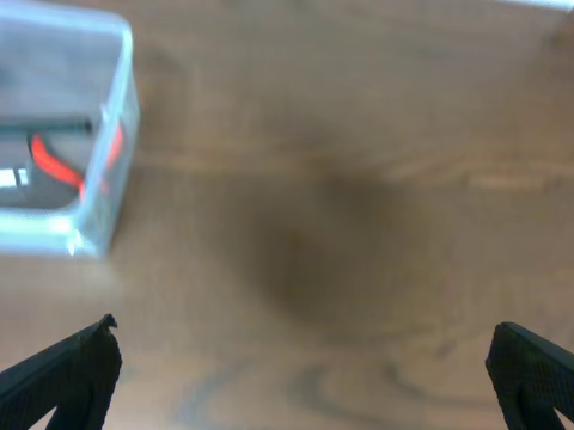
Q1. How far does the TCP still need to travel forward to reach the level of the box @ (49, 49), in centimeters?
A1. Close to 29.1 cm.

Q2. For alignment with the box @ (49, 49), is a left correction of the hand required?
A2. yes

